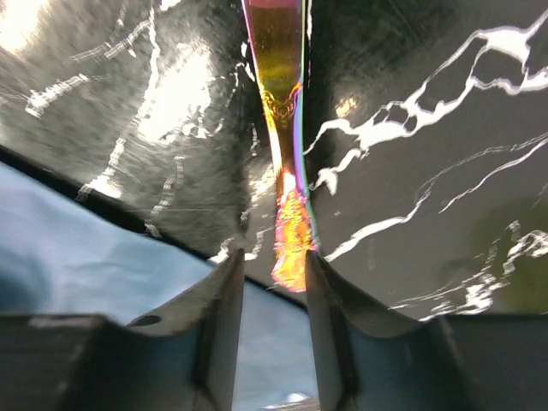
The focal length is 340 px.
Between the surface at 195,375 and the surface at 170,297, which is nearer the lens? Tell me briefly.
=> The surface at 195,375 is in front.
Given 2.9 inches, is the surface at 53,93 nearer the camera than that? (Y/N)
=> N.
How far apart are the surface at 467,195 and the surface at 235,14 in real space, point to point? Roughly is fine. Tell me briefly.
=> Looks like 5 inches.
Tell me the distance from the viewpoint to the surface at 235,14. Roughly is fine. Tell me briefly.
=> Roughly 4 inches from the viewpoint.
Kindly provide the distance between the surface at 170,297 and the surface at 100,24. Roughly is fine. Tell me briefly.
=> 5 inches
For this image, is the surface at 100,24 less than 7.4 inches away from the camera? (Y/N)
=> Y.
